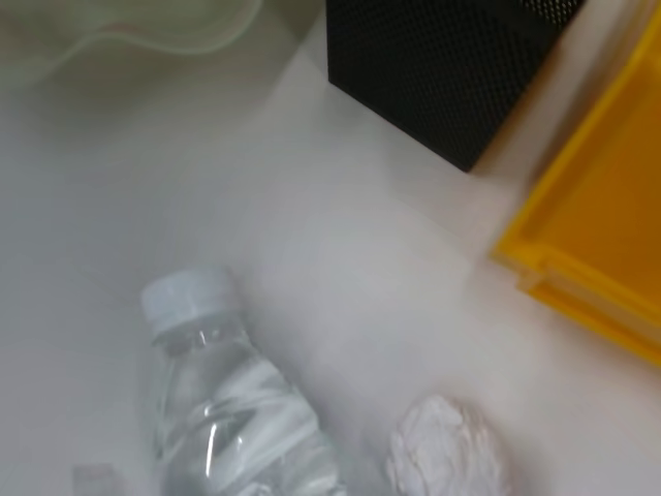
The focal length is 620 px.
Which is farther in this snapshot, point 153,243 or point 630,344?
point 153,243

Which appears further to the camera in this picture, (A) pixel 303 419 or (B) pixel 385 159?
(B) pixel 385 159

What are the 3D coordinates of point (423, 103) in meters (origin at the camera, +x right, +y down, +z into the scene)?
(0.031, -0.052, 0.223)

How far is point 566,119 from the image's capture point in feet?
0.850

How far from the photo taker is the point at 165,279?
21.4 centimetres

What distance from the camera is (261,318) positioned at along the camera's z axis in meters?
0.245

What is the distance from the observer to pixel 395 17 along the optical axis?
0.187m

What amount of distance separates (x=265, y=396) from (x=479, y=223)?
4.26 inches

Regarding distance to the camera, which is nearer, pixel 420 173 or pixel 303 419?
pixel 303 419

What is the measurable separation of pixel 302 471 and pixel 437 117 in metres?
0.130

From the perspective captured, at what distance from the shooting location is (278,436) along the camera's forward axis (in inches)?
8.10

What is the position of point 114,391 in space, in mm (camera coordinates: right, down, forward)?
(-85, 54, 240)

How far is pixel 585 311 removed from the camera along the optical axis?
0.207 m

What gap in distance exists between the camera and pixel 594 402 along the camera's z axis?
0.780ft

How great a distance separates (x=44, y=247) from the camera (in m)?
0.251

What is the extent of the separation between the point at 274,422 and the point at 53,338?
0.099 meters

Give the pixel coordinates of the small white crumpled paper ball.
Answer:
[446,447]

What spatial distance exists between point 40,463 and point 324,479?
111mm
